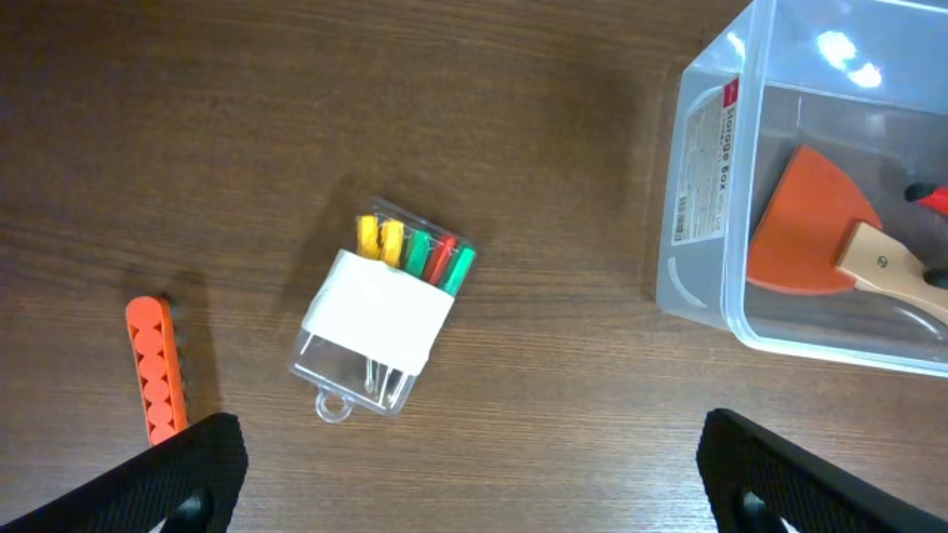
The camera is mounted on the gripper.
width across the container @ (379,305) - 68 mm.
